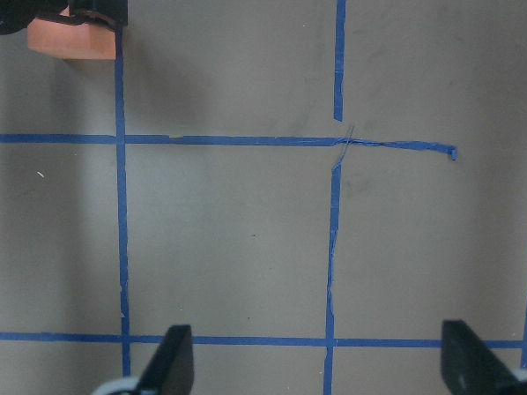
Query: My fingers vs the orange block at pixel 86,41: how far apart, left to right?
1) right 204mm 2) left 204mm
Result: 2) left 204mm
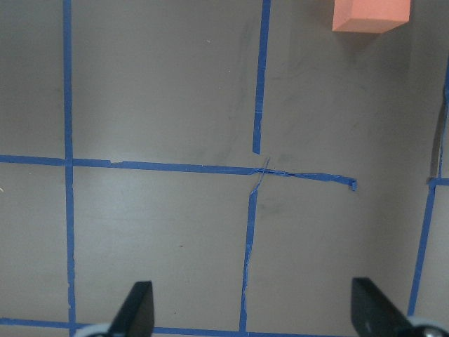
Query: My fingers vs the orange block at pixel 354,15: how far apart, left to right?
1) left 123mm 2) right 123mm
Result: 2) right 123mm
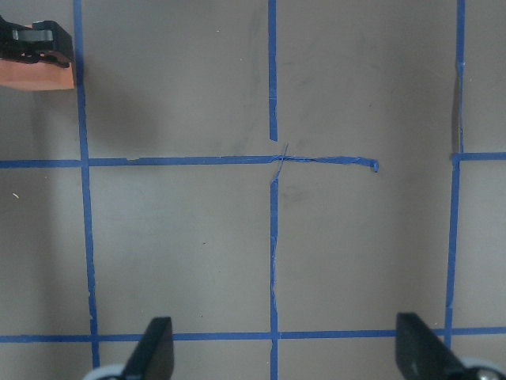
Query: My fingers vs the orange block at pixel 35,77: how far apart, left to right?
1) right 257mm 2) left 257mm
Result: 2) left 257mm
